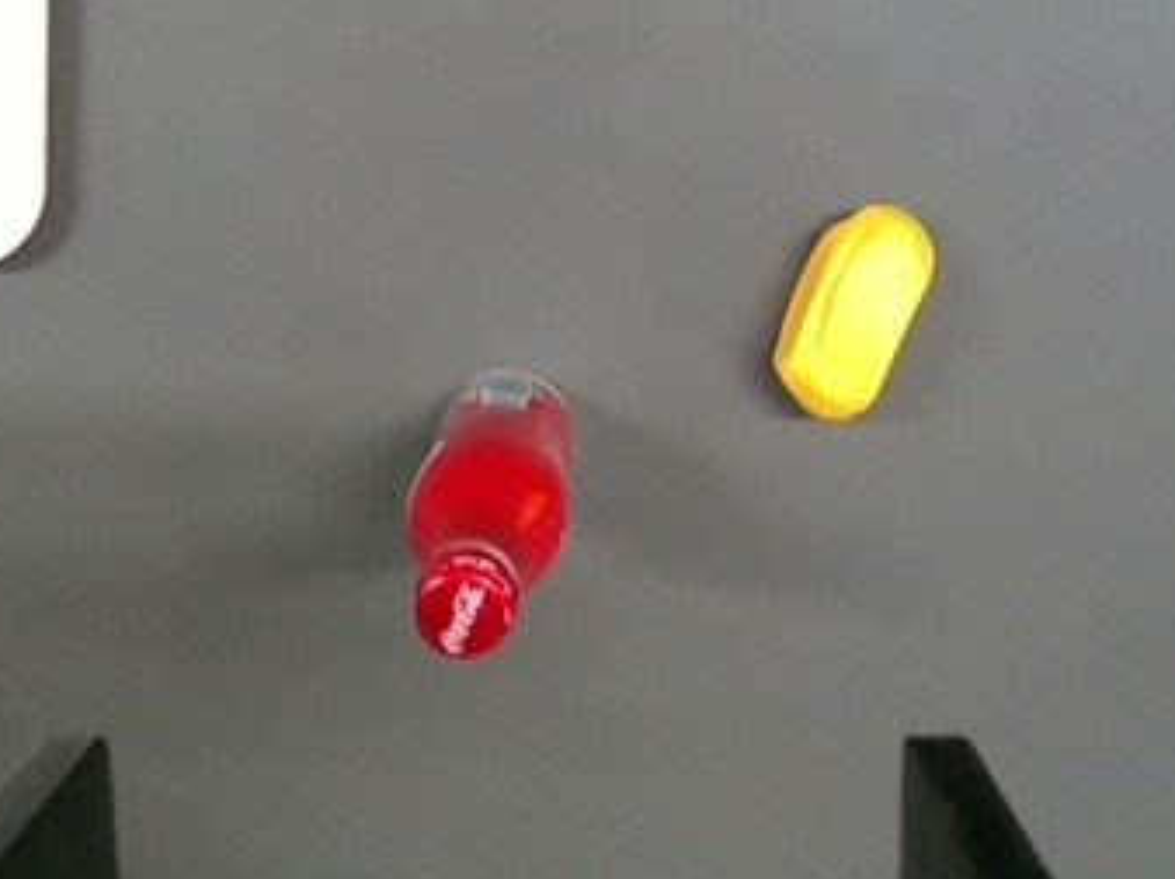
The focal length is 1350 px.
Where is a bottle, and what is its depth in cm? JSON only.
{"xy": [484, 508], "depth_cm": 40.0}
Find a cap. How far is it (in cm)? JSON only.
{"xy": [471, 581], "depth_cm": 36.3}
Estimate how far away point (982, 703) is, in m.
0.565
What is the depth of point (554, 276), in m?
0.532
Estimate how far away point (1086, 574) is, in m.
0.555
